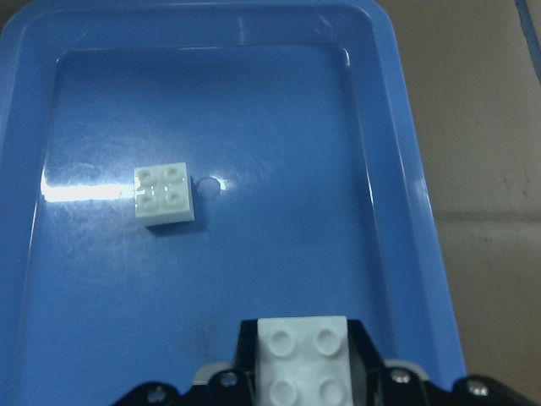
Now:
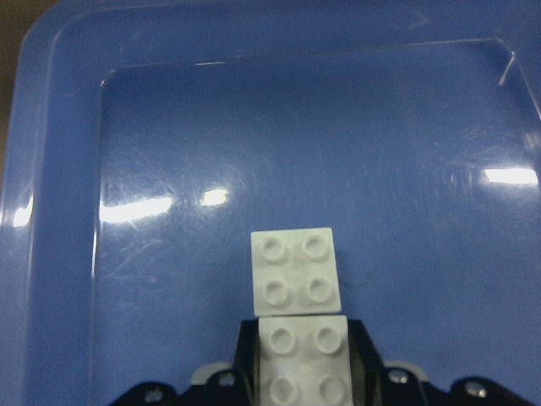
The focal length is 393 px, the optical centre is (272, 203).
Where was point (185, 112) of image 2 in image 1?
[111, 83]
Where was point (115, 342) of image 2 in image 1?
[48, 223]
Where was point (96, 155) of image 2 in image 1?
[48, 108]
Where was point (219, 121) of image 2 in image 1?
[133, 90]
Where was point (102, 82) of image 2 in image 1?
[57, 60]
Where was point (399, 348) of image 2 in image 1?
[227, 236]
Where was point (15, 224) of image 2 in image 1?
out of view
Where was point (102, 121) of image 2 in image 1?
[55, 86]
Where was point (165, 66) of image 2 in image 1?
[101, 51]
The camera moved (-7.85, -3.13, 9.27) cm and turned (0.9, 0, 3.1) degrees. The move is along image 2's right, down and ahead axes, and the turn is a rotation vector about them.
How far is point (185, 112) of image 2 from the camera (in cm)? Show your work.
Match in image 1: (111, 83)
Lens distortion: small
Corrected for the turn = (111, 83) rotated by (-0.9, 0, -3.1) degrees = (106, 99)
Shift in x = 106 - 185 = -79 px
Pixels from centre = 106 - 272 = -166 px
Depth = (focal length * move right - pixels from centre * move ahead) / shift = (393 * (-7.85) - (-166) * 9.27) / (-79) = (-3085.05 - (-1538.82)) / (-79) = -1546.23 / (-79) = 19.6 cm
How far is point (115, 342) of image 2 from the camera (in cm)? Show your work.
Match in image 1: (48, 223)
Lens distortion: small
Corrected for the turn = (48, 223) rotated by (-0.9, 0, -3.1) degrees = (49, 241)
Shift in y = 241 - 342 = -101 px
Pixels from centre = 241 - 203 = 38 px
Depth = (focal length * move down - pixels from centre * move ahead) / shift = (393 * (-3.13) - 38 * 9.27) / (-101) = (-1230.09 - 352.26) / (-101) = -1582.35 / (-101) = 15.7 cm
